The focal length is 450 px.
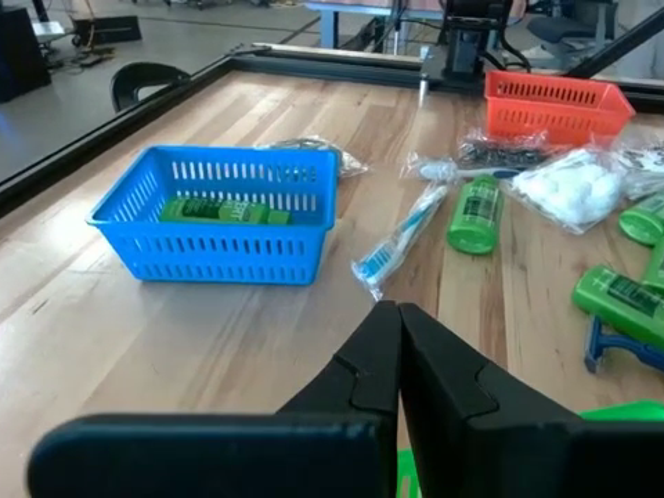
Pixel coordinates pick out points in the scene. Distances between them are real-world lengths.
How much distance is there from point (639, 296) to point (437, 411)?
278mm

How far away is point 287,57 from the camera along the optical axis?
0.761 m

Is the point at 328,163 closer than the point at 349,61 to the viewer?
Yes

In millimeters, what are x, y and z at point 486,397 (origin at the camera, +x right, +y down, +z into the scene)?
(21, 21, 61)

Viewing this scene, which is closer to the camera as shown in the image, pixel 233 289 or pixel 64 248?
pixel 233 289

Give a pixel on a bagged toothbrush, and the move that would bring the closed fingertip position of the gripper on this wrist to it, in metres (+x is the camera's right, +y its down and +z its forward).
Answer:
[397, 248], offset (0.035, -0.021, 0.233)

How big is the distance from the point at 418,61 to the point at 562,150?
349mm

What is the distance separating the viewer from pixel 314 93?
26.28 inches

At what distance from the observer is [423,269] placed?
338mm

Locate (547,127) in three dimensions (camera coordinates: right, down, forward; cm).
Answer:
(23.8, -13.4, 48.3)

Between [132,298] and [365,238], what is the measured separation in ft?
0.591

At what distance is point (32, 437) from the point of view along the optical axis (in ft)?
0.762

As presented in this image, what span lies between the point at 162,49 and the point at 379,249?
404.3cm

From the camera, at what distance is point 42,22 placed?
3.619m

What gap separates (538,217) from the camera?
15.56 inches

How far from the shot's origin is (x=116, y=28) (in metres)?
3.815

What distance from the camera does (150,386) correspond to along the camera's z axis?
25.6 cm

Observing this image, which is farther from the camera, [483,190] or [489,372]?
[483,190]
